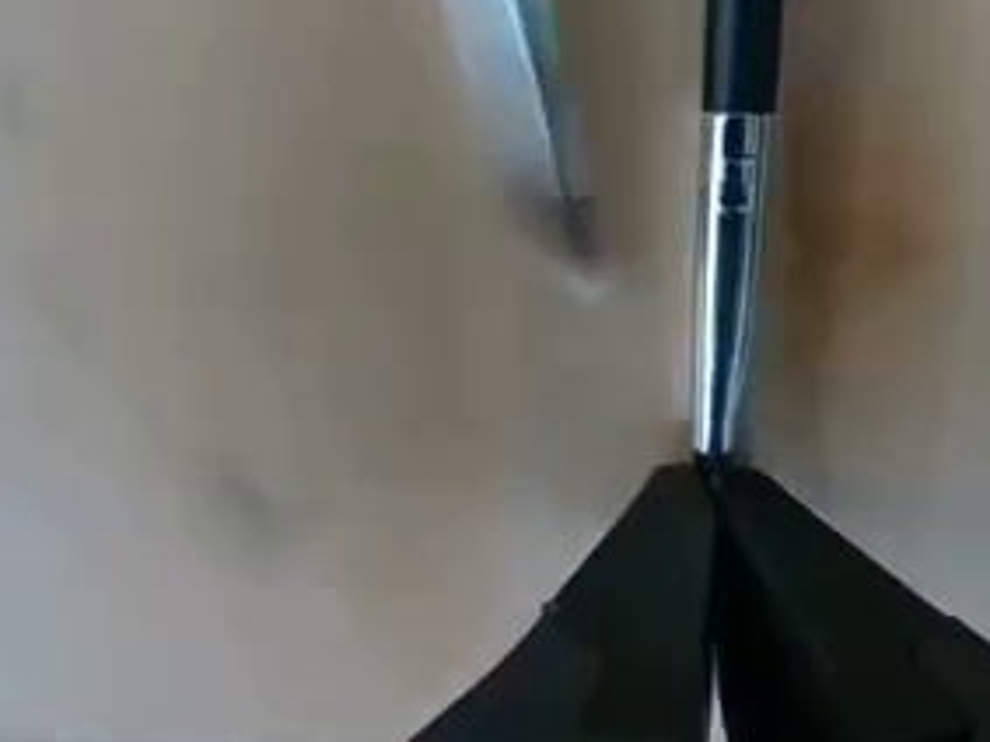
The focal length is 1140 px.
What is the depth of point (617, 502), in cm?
11.1
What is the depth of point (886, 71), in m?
0.098
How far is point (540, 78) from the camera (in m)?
0.096
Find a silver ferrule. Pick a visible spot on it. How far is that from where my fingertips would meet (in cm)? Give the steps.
Where the fingertips would meet: pixel (728, 532), depth: about 11.0 cm
Silver ferrule: pixel (736, 145), depth: about 9.8 cm
Ahead = object depth - fingertip depth = 9.8 - 11.0 = -1.2 cm
Right of the fingertips: about 0.0 cm
Down from the fingertips: about -3.5 cm
Straight-line distance = sqrt(ahead^2 + right^2 + down^2) = sqrt((-1.2)^2 + 0.0^2 + (-3.5)^2) = 3.7 cm
